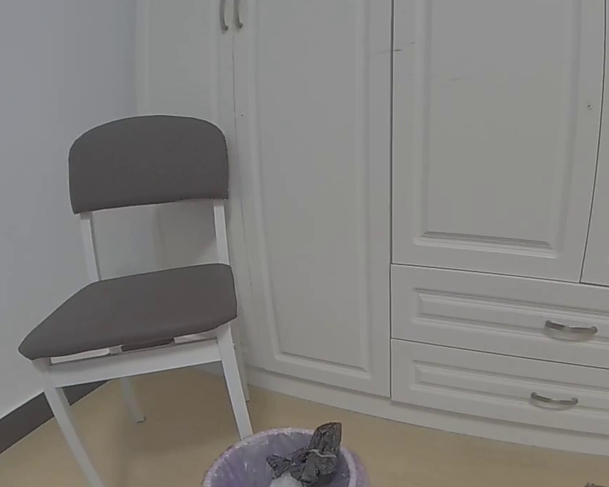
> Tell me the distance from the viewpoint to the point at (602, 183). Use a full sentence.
The range from the camera to the point at (602, 183) is 21 inches.
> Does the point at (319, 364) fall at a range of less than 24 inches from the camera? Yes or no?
no
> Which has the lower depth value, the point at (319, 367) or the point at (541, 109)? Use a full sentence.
For the point at (319, 367) versus the point at (541, 109), closer to the camera is the point at (541, 109).
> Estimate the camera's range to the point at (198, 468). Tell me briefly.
The depth of the point at (198, 468) is 32 inches.
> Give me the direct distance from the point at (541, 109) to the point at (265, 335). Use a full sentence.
From the point at (541, 109) to the point at (265, 335) it is 35 inches.
